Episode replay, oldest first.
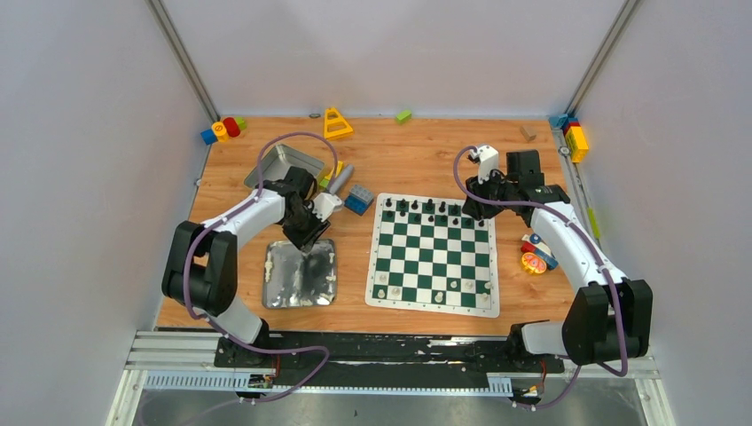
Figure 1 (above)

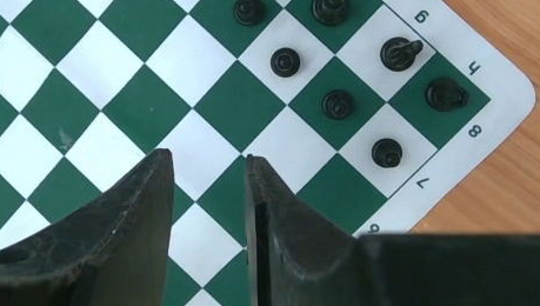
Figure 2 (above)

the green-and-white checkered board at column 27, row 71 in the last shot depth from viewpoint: 11.0 inches
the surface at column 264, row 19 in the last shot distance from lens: 10.6 inches
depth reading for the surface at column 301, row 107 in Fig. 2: 10.8 inches
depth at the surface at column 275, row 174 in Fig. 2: 4.7 inches
